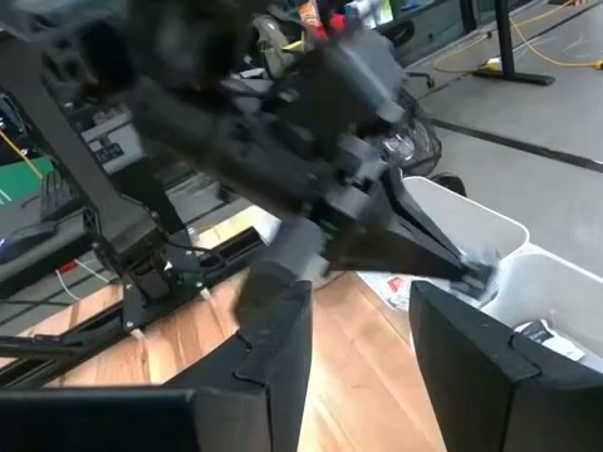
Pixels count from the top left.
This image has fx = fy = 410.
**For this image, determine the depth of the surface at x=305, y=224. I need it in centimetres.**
I'd estimate 17.6 centimetres.

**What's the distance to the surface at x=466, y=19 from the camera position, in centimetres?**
Depth: 391.7 centimetres.

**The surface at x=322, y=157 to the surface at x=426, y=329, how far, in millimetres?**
Best guess: 131 millimetres.

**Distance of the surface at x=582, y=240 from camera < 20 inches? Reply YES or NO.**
NO

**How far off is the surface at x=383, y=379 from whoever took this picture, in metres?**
Roughly 0.377 metres.

